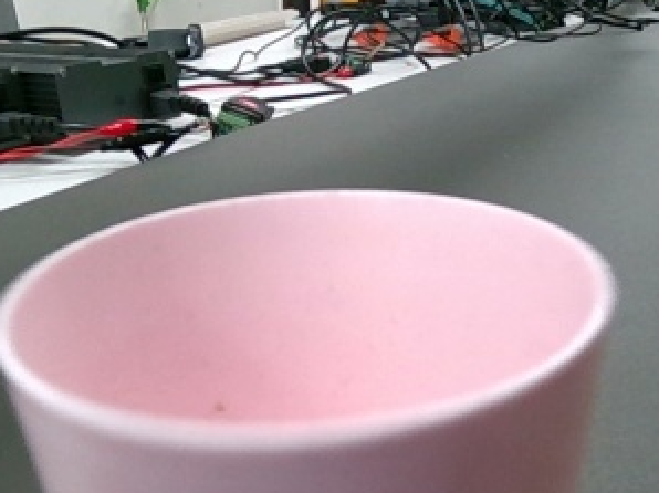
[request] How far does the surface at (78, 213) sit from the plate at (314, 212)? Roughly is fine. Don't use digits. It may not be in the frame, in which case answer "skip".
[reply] skip
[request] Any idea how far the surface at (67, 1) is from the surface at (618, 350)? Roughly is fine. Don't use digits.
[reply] Two hundred seventy centimetres
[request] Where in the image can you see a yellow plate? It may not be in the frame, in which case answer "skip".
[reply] skip
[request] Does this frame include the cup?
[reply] Yes
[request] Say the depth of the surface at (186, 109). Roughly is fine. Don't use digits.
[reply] Sixty-six centimetres
